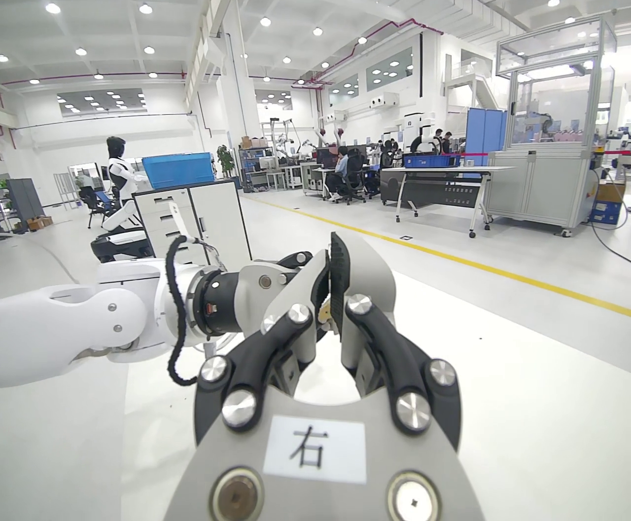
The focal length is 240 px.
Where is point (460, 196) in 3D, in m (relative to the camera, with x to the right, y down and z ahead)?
(1.645, -0.587, 2.583)

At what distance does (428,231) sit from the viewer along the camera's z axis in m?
2.793

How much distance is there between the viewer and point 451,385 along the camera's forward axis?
6.3cm

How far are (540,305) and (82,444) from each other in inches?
84.06

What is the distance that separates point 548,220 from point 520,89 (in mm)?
1339

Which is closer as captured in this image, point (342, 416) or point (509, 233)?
point (342, 416)

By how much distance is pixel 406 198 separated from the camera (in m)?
3.238

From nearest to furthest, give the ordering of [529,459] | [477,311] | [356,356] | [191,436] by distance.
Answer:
1. [356,356]
2. [529,459]
3. [191,436]
4. [477,311]

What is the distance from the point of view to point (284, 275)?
7.75 inches

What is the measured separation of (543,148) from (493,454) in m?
3.060

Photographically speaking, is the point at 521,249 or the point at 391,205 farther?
the point at 391,205

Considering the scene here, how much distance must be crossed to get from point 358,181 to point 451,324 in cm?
452.6

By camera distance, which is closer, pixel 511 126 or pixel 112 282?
pixel 112 282

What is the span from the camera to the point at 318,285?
106 mm

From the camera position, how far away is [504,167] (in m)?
2.274

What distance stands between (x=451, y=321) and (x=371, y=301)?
398 millimetres

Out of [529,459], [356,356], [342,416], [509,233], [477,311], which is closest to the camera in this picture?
[342,416]

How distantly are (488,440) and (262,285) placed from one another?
0.975 ft

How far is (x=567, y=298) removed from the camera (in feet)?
4.718

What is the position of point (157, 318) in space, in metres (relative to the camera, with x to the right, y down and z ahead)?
(-0.138, 0.061, 0.202)

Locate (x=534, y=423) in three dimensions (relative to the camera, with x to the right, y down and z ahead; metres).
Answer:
(0.253, 0.199, 0.242)

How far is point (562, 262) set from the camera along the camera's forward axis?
70.78 inches

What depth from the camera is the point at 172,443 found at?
0.287 metres
